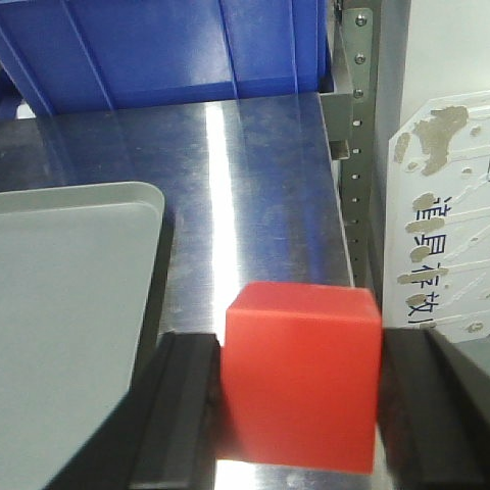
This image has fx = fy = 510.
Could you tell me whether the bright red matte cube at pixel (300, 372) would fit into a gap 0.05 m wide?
yes
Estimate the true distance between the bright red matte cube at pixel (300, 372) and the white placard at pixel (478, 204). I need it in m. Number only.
0.884
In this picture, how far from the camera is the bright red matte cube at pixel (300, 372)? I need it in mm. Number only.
101
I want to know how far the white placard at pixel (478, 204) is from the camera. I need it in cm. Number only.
91.9
